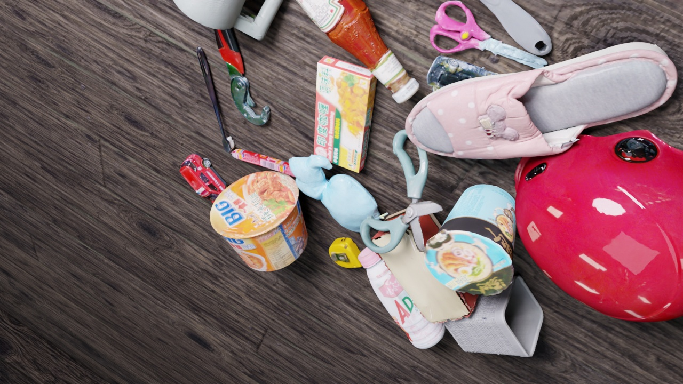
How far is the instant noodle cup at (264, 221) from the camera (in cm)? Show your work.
Edge pixels: (259, 171), (259, 271)
Physical size ≈ 16.8 cm
Size in pixels = 271 − 171 = 100 px
Focal length ≈ 490 px
Depth = focal length × physical size / size in pixels = 490 × 16.8 / 100 = 82.3 cm
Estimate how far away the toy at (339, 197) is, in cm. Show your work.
Edge pixels: (291, 157), (364, 219)
Physical size ≈ 14.8 cm
Size in pixels = √((364 − 291)² + (219 − 157)²) = 96 px
Depth = focal length × physical size / size in pixels = 490 × 14.8 / 96 = 75.5 cm
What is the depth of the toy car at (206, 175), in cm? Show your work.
Edge pixels: (186, 157), (218, 194)
Physical size ≈ 9.1 cm
Size in pixels = √((218 − 186)² + (194 − 157)²) = 49 px
Depth = focal length × physical size / size in pixels = 490 × 9.1 / 49 = 91.0 cm
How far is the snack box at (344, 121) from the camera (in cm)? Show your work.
Edge pixels: (347, 61), (336, 165)
Physical size ≈ 14.4 cm
Size in pixels = √((347 − 336)² + (165 − 61)²) = 105 px
Depth = focal length × physical size / size in pixels = 490 × 14.4 / 105 = 67.2 cm
